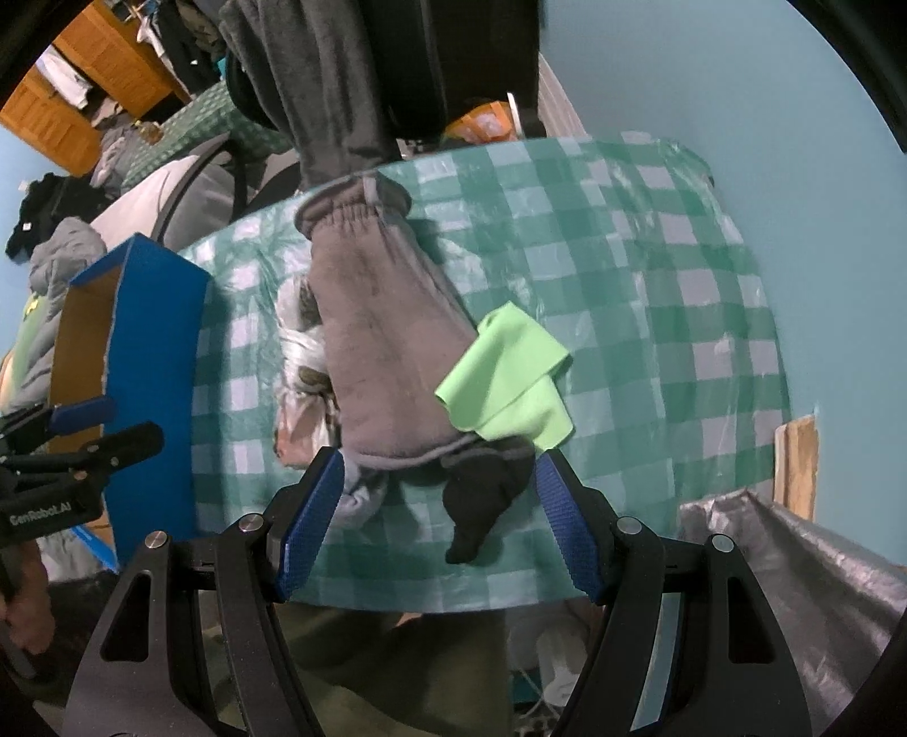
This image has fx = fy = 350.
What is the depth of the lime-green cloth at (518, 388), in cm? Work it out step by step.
Real size ≈ 8.1 cm
Endpoints: (486, 439), (553, 336)
Apparent size = √((553 - 486)² + (439 - 336)²) = 123 px
Depth = focal length · real size / apparent size = 350 · 8.1 / 123 = 23.0 cm
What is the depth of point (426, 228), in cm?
27.3
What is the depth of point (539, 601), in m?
0.203
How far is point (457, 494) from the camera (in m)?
0.203
